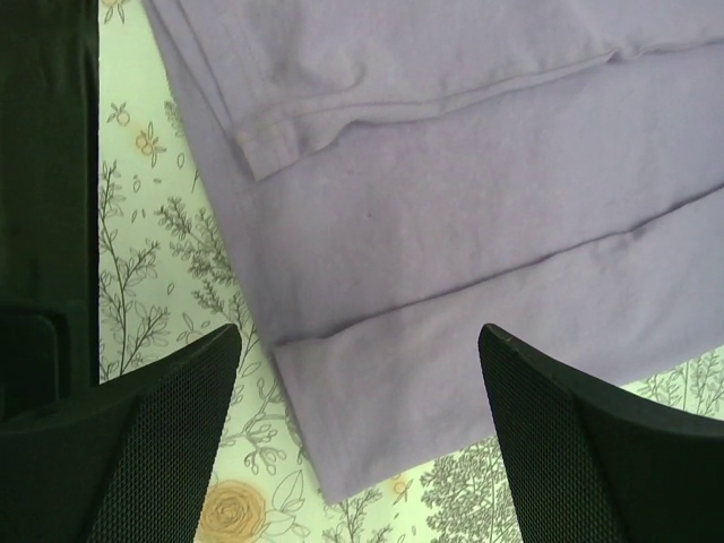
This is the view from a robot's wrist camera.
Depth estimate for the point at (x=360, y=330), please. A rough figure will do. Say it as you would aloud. twenty-three centimetres
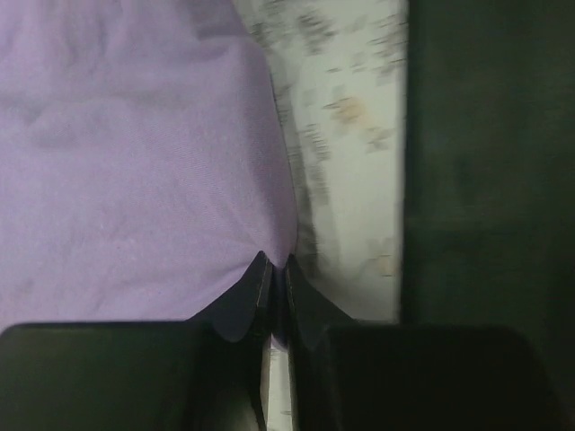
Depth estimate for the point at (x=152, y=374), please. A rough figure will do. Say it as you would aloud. three centimetres
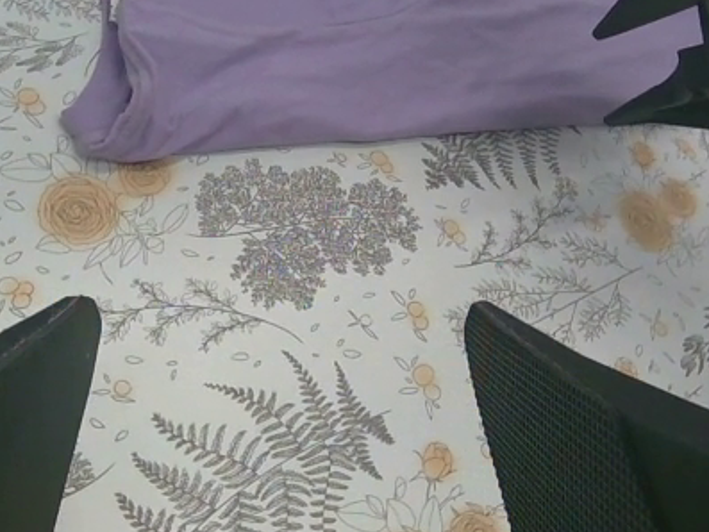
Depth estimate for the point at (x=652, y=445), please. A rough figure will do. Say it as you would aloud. eight centimetres
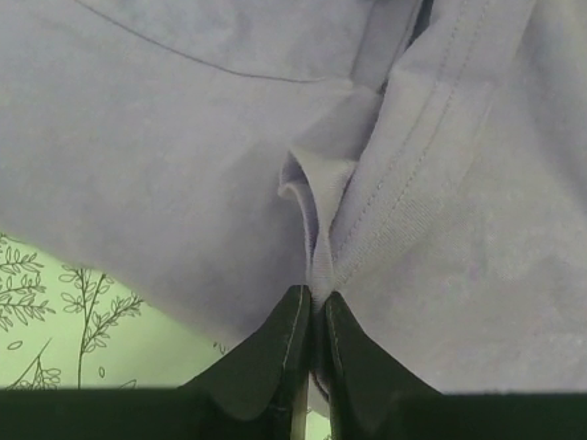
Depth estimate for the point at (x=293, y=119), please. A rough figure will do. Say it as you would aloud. nineteen centimetres
